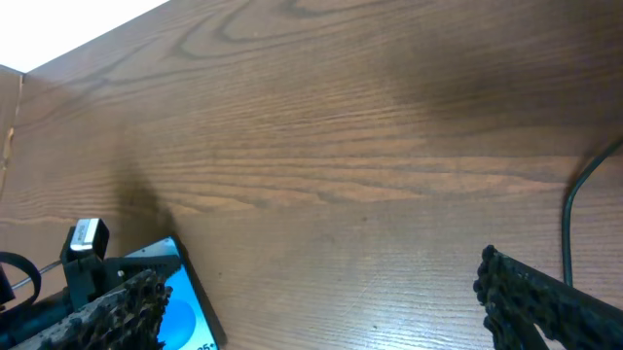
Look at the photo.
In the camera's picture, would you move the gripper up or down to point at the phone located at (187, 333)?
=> I'd say down.
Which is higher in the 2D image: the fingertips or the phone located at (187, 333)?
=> In the 2D image, the fingertips appear higher than the phone located at (187, 333).
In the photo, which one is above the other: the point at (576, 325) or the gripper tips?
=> The gripper tips appear above the point at (576, 325) in the photo.
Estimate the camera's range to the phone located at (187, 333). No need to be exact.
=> The phone located at (187, 333) sits about 35 cm away.
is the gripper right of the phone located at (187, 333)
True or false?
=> True
